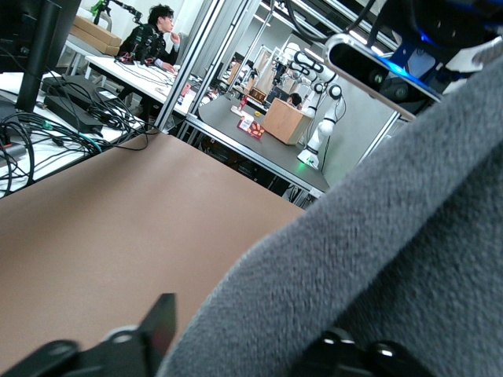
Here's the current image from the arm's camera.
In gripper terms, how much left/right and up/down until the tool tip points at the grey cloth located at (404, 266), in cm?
Right by 7.8 cm, up by 3.1 cm.
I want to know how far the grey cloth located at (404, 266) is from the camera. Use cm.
13.7 cm.
